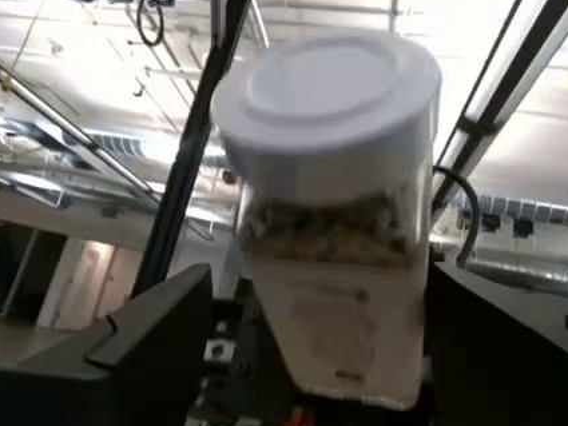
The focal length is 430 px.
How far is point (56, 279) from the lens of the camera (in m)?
4.640

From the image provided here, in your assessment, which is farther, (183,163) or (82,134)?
(82,134)

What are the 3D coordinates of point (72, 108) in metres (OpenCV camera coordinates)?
(-1.899, -0.937, 3.806)

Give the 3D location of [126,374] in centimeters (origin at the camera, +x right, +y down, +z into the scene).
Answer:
(-2.2, 2.3, 6.0)

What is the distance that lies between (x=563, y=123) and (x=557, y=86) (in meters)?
0.344

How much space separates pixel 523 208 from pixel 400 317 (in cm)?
399.3

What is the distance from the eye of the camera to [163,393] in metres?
0.074

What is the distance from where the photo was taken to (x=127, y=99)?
3525 millimetres

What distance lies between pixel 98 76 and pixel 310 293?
3704mm

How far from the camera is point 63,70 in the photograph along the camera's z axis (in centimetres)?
331.2

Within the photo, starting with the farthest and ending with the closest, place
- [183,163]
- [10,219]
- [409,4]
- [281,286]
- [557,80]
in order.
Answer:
[10,219], [557,80], [409,4], [183,163], [281,286]

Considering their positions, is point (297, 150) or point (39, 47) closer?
point (297, 150)

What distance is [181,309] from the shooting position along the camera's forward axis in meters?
0.082

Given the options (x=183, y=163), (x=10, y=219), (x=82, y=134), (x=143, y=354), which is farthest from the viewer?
(x=10, y=219)

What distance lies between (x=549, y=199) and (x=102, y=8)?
143.71 inches

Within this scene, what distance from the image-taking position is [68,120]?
3.914 metres

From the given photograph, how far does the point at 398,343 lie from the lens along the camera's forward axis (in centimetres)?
10.7

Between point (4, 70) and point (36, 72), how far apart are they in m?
0.277

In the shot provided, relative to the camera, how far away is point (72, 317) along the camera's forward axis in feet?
15.014

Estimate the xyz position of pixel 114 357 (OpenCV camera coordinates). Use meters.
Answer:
(-0.024, 0.020, 0.060)

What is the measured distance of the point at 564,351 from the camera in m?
0.063

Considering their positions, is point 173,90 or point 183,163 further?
point 173,90

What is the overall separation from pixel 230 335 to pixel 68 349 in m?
0.157
